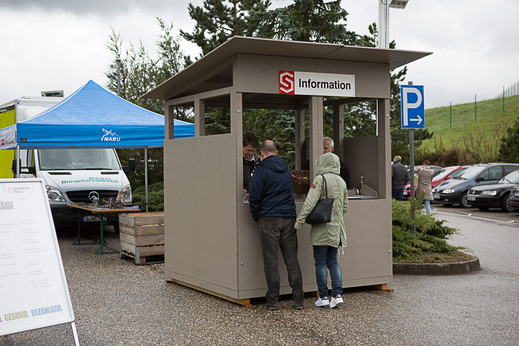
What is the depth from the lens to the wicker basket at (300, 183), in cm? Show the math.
Edge pixels: (300, 169), (300, 194)
Actual size parallel to the image plane ≈ 32.4 cm
Apparent size = 194 - 169 = 25 px
Focal length ≈ 550 px
Depth = focal length × actual size / apparent size = 550 × 32.4 / 25 = 712.8 cm
